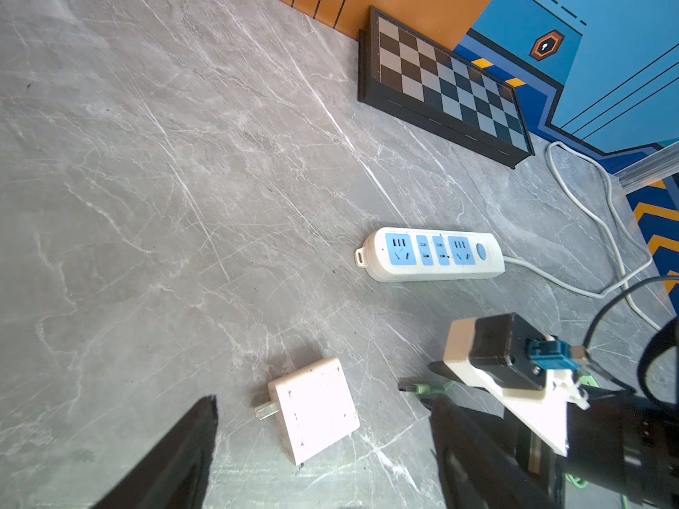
deeper object, the point at [509, 250] vs the point at [133, 202]: the point at [509, 250]
the point at [85, 263] depth value: 21 centimetres
distance from the point at [509, 250] to the point at [665, 320]: 39 centimetres
estimated 3D distance, the point at [133, 202] to the point at [85, 263]: 6 centimetres
the point at [665, 320] camera range: 56 centimetres
depth of the point at [89, 294]: 20 centimetres
the point at [106, 72] camera depth: 26 centimetres
measured depth of the point at [298, 359]: 25 centimetres
